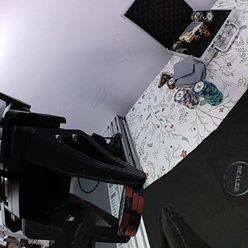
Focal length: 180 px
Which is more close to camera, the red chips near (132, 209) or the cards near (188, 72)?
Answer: The red chips.
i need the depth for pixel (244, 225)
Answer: 8.1 in.
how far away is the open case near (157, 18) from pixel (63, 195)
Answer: 23.7 in.
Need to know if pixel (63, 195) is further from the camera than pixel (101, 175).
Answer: Yes.
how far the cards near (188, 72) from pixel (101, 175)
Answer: 17.2 in.
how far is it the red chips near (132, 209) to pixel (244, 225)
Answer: 9.8 in.
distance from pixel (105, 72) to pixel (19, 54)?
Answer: 14.0 in.
